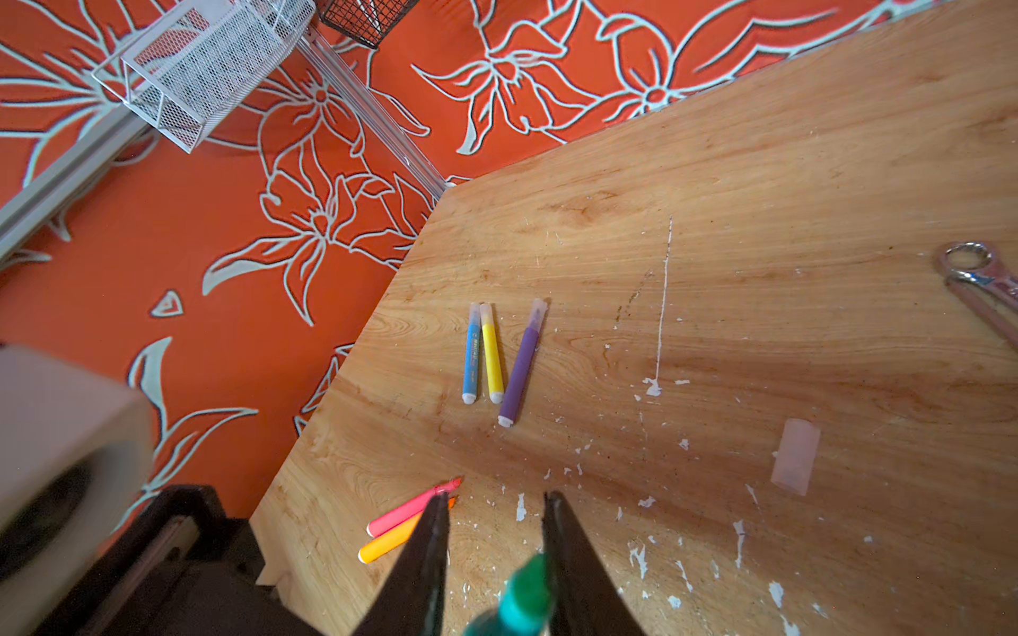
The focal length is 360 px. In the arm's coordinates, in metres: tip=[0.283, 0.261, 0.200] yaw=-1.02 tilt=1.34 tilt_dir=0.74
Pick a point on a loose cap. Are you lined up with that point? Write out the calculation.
Loose cap: at (796, 457)
Where the gripper would land if lowered straight down: (702, 606)
Offset right in the image ~ 0.076 m
Offset up in the image ~ 0.053 m
Image right, in the arm's axes = (cos(yaw), sin(yaw)) = (cos(-1.02), sin(-1.02)) = (0.523, -0.852)
Image up, in the arm's axes = (-sin(yaw), cos(yaw)) = (0.852, 0.523)
Move = offset right * image right + offset up * image up = 0.076 * (0.523, -0.852) + 0.053 * (0.852, 0.523) = (0.085, -0.037) m
Goal = tip + move = (0.283, 0.261) + (0.085, -0.037) = (0.368, 0.224) m
Length of the move = sqrt(0.085**2 + (-0.037)**2) = 0.093 m
Lined up (within 0.02 m)? 0.093 >= 0.02, so no
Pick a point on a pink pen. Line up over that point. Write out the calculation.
Pink pen: at (406, 510)
Where the gripper would land if lowered straight down: (702, 606)
Offset right in the image ~ -0.242 m
Offset up in the image ~ 0.092 m
Image right, in the arm's axes = (cos(yaw), sin(yaw)) = (cos(-1.02), sin(-1.02)) = (0.523, -0.852)
Image up, in the arm's axes = (-sin(yaw), cos(yaw)) = (0.852, 0.523)
Move = offset right * image right + offset up * image up = -0.242 * (0.523, -0.852) + 0.092 * (0.852, 0.523) = (-0.048, 0.254) m
Goal = tip + move = (0.283, 0.261) + (-0.048, 0.254) = (0.235, 0.515) m
Length of the move = sqrt((-0.048)**2 + 0.254**2) = 0.258 m
Already lined up (within 0.02 m)? 0.258 >= 0.02, so no
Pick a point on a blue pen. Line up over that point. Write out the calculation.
Blue pen: at (470, 359)
Where the gripper would land if lowered straight down: (702, 606)
Offset right in the image ~ -0.162 m
Offset up in the image ~ 0.229 m
Image right, in the arm's axes = (cos(yaw), sin(yaw)) = (cos(-1.02), sin(-1.02)) = (0.523, -0.852)
Image up, in the arm's axes = (-sin(yaw), cos(yaw)) = (0.852, 0.523)
Move = offset right * image right + offset up * image up = -0.162 * (0.523, -0.852) + 0.229 * (0.852, 0.523) = (0.110, 0.258) m
Goal = tip + move = (0.283, 0.261) + (0.110, 0.258) = (0.393, 0.519) m
Length of the move = sqrt(0.110**2 + 0.258**2) = 0.280 m
Already lined up (within 0.02 m)? 0.280 >= 0.02, so no
